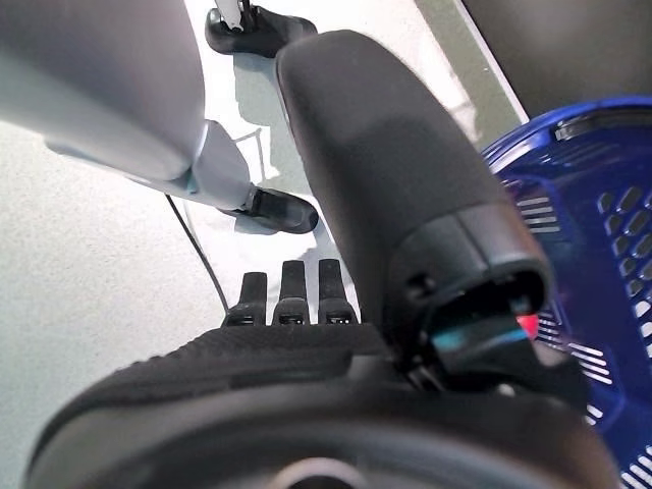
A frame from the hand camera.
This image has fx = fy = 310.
the basket at (611, 203) depth value (millimeters): 351
depth of the surface at (206, 323) (millimeters): 554
point-to-point distance the surface at (28, 173)–the basket at (611, 203) (millimeters): 863
larger camera distance the surface at (405, 158) or the surface at (526, 24): surface at (526, 24)
lens-to-surface at (394, 25) distance (millimeters): 538
